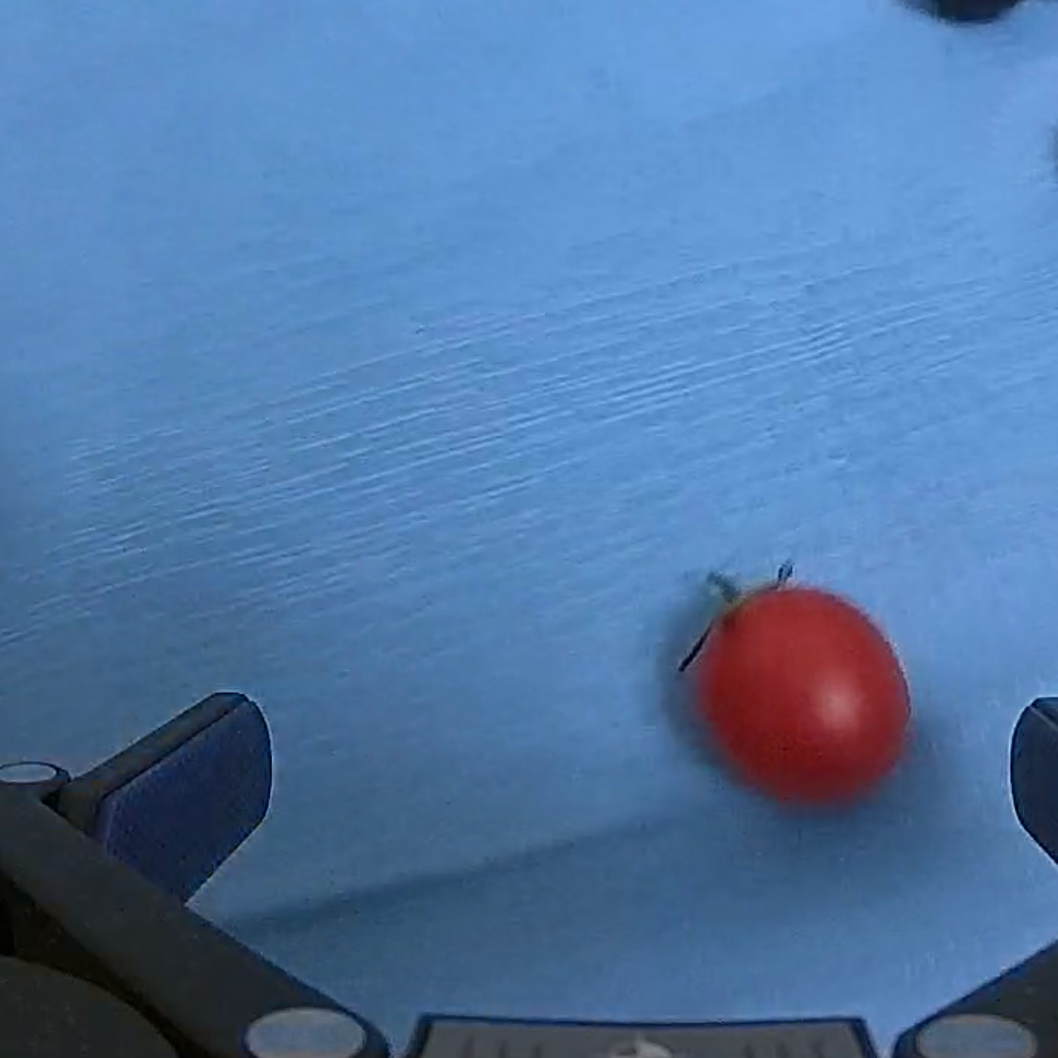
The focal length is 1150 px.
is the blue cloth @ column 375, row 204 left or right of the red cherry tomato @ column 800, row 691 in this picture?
left
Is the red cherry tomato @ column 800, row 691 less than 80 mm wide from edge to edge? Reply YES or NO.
YES
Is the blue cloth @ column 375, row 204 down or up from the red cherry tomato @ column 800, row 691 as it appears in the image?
up
